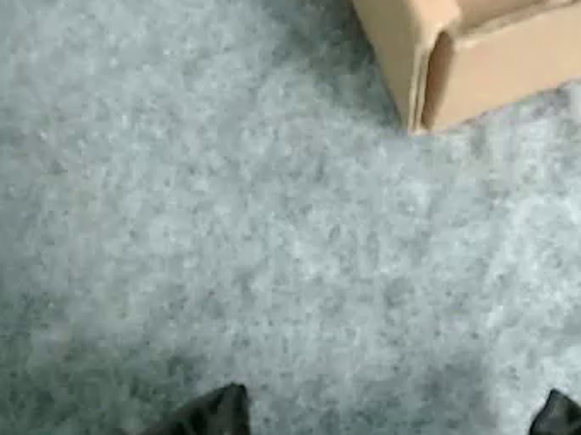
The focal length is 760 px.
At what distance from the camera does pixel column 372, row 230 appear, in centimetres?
roughly 13.6 cm
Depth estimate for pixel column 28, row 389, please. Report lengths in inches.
roughly 5.3 in
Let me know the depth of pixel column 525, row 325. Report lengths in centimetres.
roughly 13.0 cm
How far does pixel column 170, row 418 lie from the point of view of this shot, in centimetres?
roughly 10.8 cm
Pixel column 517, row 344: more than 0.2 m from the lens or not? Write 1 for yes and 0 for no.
0
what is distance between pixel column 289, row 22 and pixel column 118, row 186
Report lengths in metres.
roughly 0.044 m
